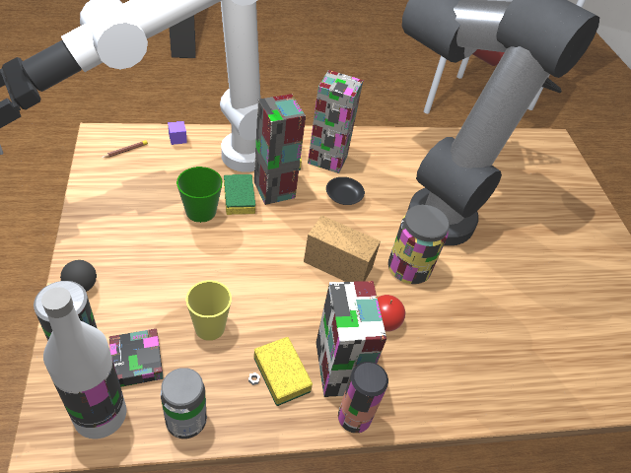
The distance of the cube at (177, 132) from the ball at (79, 273) is about 414 millimeters.
The distance of the box at (278, 148) from the surface at (343, 117) is about 165 millimeters.
The distance of the surface at (372, 112) from the surface at (393, 205) is about 1530 millimeters.
The distance of the surface at (9, 237) from the surface at (462, 182) is about 1597 millimeters.
The distance of the surface at (556, 49) from the surface at (180, 402) is about 766 millimeters.
The estimated depth of the box at (278, 148) from the camera is 1084 millimeters.
Looking at the ball at (79, 273) and the cube at (177, 132), the one further back is the cube.
